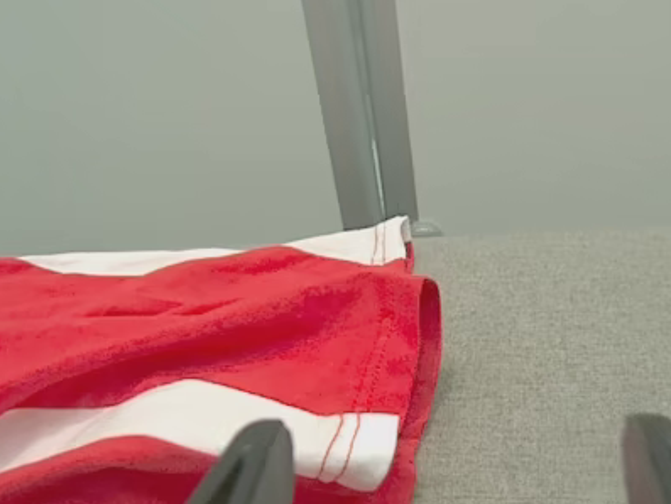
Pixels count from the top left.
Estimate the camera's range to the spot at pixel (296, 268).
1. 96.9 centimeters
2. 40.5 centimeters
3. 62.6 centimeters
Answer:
2
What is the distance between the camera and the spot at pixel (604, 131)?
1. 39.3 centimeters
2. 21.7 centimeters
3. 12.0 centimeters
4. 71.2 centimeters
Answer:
4
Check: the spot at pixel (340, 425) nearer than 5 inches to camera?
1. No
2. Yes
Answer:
1
